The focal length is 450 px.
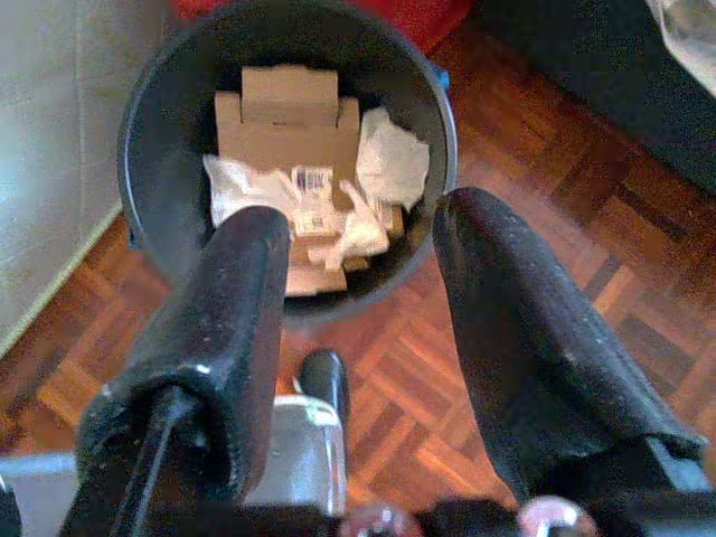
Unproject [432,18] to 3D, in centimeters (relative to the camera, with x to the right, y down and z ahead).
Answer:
(9.0, -29.7, 54.7)

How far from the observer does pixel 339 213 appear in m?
0.51

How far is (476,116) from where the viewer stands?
64.0 cm

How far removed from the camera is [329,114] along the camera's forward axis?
475mm

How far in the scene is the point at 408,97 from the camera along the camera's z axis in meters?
0.42

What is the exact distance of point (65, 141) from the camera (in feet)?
1.56

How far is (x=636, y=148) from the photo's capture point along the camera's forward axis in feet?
2.04

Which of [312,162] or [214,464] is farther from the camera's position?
[312,162]

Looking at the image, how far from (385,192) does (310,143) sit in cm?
10.2

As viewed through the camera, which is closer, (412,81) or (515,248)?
(515,248)

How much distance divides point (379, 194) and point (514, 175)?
26.3 cm

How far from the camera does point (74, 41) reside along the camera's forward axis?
1.352 ft

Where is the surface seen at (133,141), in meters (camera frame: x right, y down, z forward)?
(-0.194, -0.105, 0.389)

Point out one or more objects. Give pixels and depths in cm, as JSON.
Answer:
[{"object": "brown parquet floor", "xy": [618, 293], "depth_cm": 63.2}]

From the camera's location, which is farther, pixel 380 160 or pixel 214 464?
pixel 380 160

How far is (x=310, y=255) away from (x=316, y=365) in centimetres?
17.9

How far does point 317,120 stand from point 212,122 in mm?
108

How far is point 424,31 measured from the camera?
555 mm
